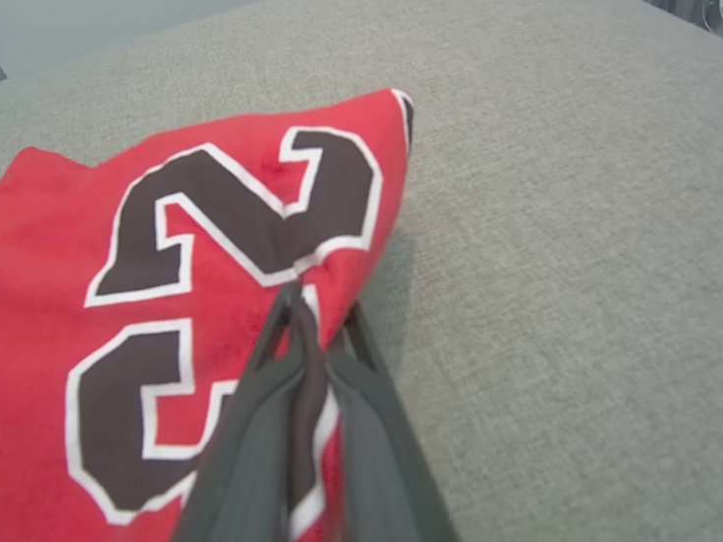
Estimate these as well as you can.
Operator: At what distance from the camera does point (77, 112) appear? Reply in plain English.
Robot: Point (77, 112) sits about 23.9 cm away.
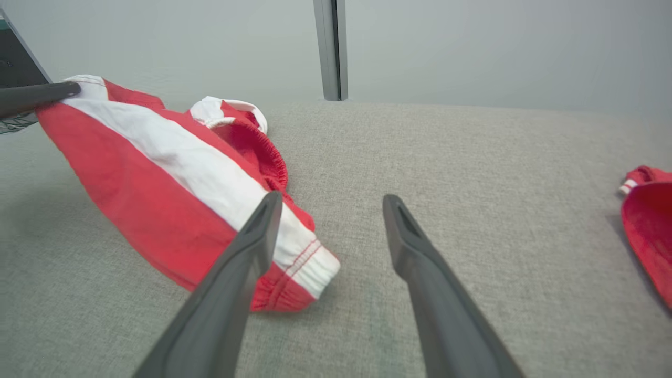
Operator: At what distance from the camera does point (214, 20) appear? Reply in plain English.
Robot: Point (214, 20) sits about 59.1 cm away.
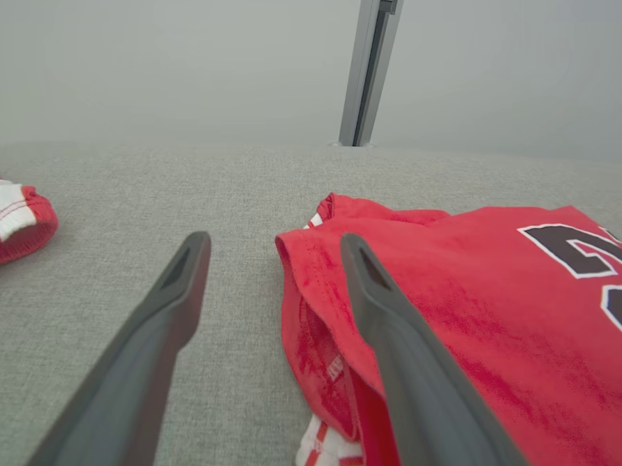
Operator: At what distance from the camera does point (174, 237) appear? Reply in plain English.
Robot: Point (174, 237) sits about 23.3 cm away.
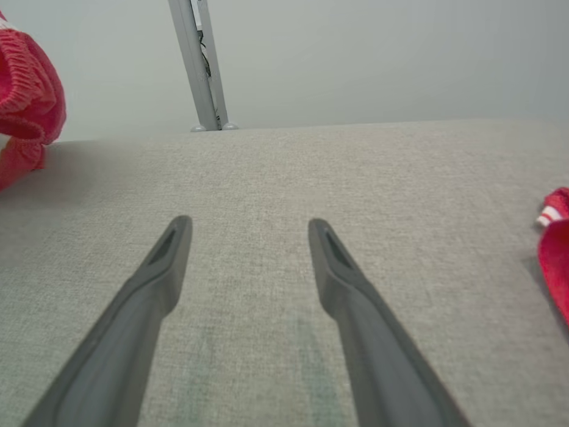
Operator: At what distance from the camera does point (449, 166) appear? Reply in plain English.
Robot: Point (449, 166) sits about 24.7 cm away.
